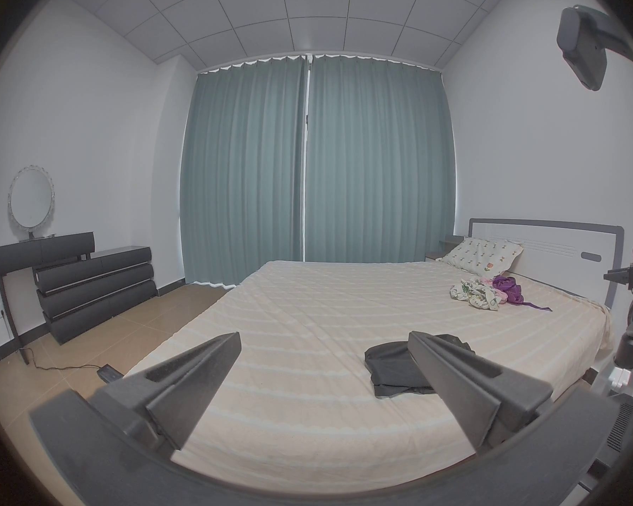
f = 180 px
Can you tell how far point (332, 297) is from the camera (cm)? Around 88 cm.
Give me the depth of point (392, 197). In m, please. Around 1.84 m.
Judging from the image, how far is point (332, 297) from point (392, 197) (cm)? Around 146 cm.
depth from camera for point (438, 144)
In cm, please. Around 169 cm.
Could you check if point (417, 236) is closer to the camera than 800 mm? No.
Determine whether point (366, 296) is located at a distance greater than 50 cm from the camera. Yes.
